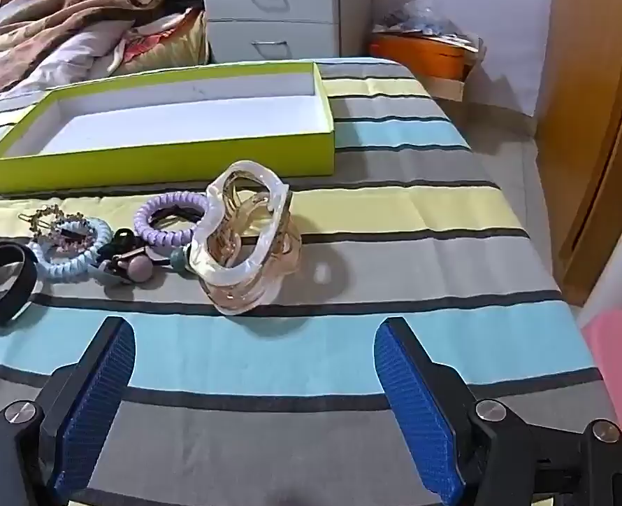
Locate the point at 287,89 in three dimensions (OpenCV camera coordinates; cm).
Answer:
(-2.0, -15.7, 39.4)

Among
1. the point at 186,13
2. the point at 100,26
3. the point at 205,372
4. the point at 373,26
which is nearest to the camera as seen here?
the point at 205,372

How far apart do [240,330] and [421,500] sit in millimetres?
113

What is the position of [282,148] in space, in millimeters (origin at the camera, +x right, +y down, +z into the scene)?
(-18, -69, 280)

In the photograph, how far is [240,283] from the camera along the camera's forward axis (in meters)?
0.188

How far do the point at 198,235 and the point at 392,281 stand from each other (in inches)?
4.00

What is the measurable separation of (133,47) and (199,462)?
1075 mm

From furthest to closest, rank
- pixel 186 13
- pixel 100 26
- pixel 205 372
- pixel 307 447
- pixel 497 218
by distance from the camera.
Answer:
pixel 186 13, pixel 100 26, pixel 497 218, pixel 205 372, pixel 307 447

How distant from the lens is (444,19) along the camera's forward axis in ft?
4.015

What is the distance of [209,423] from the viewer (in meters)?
0.164

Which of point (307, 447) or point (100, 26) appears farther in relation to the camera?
point (100, 26)

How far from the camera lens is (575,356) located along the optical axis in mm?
181

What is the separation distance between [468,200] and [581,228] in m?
0.634

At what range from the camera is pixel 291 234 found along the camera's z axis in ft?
0.768

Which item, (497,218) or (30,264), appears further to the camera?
(497,218)

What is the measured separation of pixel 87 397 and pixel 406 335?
0.077 m

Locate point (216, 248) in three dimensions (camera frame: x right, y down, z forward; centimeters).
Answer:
(-4.8, -0.2, 21.8)

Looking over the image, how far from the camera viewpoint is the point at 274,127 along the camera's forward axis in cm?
34.8

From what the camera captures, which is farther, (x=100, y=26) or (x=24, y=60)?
(x=100, y=26)

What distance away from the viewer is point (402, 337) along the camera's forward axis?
0.349ft

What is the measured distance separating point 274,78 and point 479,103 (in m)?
1.256

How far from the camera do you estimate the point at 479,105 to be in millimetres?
1401

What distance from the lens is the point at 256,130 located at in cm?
34.6
